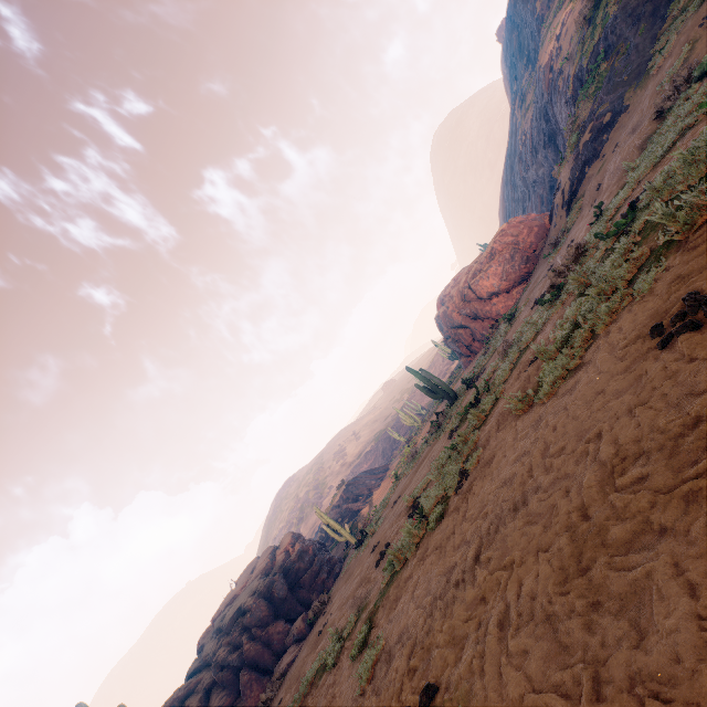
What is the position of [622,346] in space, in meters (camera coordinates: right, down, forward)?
(2.93, -0.08, 3.85)

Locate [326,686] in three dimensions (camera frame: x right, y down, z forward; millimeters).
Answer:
(-525, 6466, 6863)

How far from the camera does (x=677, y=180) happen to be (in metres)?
5.47

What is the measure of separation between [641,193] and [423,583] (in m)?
8.78

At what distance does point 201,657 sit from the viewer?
62.1ft

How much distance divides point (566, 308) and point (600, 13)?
903 inches

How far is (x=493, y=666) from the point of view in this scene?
2.57 metres

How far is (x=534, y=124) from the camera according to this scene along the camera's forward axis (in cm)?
3778

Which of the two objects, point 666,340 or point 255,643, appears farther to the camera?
point 255,643

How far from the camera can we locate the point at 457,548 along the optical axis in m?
4.82

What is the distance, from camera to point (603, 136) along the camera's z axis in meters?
16.4

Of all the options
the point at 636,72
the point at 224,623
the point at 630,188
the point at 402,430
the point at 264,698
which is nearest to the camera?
the point at 630,188

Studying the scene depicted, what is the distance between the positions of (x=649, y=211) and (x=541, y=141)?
3853 centimetres

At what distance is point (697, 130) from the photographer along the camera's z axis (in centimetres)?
660

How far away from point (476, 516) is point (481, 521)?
1.20 ft

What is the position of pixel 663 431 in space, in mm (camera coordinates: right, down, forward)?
(2133, 536, 2434)

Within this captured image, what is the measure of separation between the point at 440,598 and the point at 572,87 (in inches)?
1133

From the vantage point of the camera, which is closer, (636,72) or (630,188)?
(630,188)

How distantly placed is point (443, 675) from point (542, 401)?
361 centimetres

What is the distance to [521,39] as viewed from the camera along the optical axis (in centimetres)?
5297

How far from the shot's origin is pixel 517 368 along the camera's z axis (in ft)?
28.0

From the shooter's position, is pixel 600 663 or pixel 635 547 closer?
pixel 600 663

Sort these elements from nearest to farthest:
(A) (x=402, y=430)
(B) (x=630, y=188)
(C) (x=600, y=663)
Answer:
1. (C) (x=600, y=663)
2. (B) (x=630, y=188)
3. (A) (x=402, y=430)
